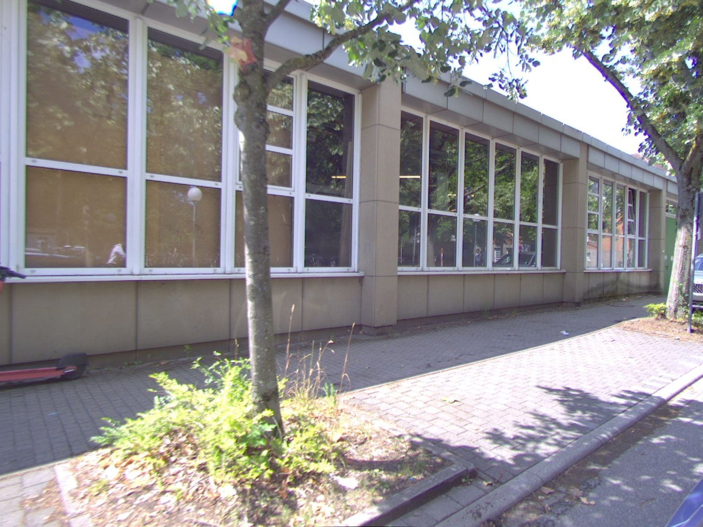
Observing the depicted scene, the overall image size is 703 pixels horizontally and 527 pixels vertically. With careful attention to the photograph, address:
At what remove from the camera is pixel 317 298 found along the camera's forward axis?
23.1 ft

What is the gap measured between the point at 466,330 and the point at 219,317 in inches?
177

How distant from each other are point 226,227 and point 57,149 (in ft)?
6.84

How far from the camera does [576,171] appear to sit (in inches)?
477

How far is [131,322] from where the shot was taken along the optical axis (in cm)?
537

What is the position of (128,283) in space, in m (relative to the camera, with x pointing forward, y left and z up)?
(5.33, 2.66, -0.24)

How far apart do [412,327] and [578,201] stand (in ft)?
23.4

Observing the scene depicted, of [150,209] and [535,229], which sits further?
[535,229]

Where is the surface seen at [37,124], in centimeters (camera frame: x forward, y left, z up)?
(497, 348, 149)

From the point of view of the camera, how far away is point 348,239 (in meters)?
7.85

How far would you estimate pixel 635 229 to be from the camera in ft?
54.8

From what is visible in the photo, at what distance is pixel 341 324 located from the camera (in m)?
7.35

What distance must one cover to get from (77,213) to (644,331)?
9442mm

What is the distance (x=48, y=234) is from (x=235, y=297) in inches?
88.7

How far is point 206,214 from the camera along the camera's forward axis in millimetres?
6150

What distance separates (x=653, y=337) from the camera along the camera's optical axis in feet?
25.2

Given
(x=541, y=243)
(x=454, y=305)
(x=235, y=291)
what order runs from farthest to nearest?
(x=541, y=243) → (x=454, y=305) → (x=235, y=291)

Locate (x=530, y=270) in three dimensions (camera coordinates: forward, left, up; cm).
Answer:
(1105, -463, -17)

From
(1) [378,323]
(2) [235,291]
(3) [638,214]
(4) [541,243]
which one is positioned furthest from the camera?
(3) [638,214]

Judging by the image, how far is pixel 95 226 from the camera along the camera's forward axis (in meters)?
5.41

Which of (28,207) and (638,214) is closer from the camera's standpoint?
(28,207)

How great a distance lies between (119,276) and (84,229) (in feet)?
2.41

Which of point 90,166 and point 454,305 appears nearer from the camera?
point 90,166
